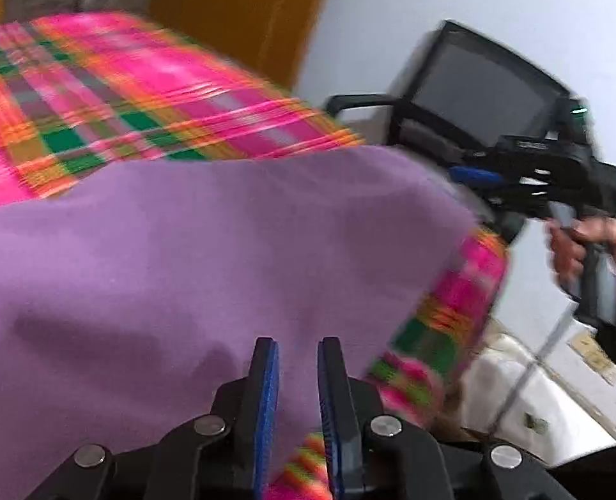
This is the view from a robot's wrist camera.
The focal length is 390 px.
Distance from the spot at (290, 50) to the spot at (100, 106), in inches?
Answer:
about 35.6 inches
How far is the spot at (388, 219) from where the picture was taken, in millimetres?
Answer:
about 290 millimetres
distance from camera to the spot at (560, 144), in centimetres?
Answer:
about 27.5 centimetres
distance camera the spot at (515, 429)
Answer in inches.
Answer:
about 18.6 inches
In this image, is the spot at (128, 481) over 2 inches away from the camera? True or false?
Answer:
true
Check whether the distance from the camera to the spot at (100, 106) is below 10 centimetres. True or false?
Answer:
false
